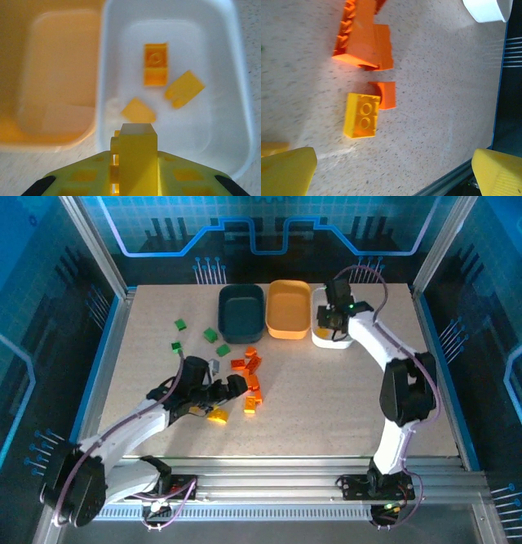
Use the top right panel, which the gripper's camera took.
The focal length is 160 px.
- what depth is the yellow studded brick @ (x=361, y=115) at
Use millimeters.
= 173
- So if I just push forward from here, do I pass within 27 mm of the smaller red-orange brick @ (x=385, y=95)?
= Yep
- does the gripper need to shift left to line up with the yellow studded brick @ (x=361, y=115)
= Yep
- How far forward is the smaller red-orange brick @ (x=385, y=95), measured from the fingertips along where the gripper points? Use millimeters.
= 95
